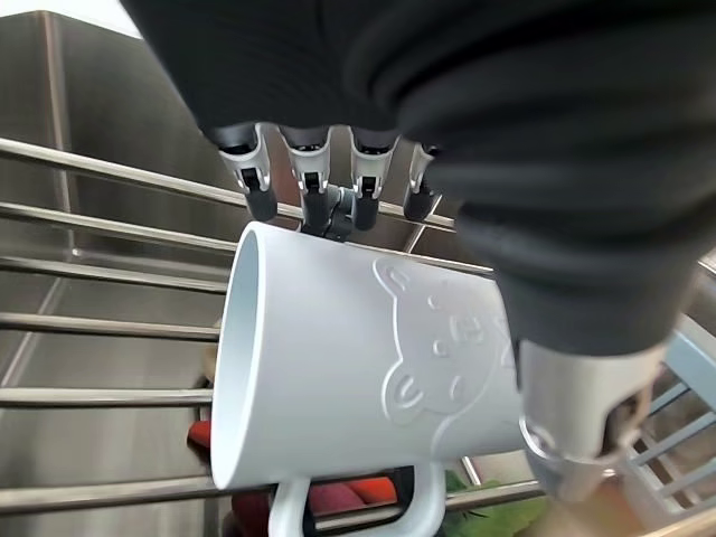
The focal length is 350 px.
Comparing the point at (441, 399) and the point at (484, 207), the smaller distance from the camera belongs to the point at (484, 207).
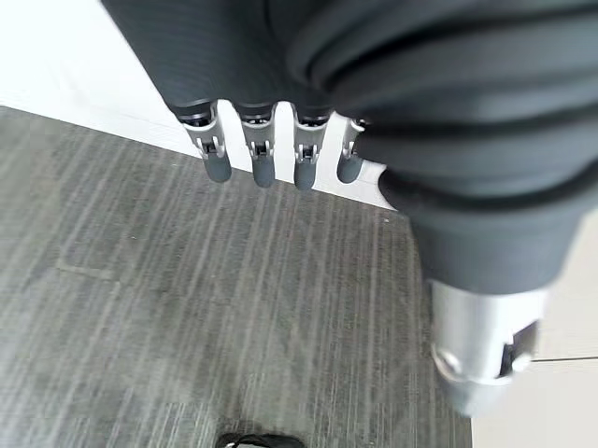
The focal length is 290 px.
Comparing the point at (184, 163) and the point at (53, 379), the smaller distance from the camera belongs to the point at (53, 379).
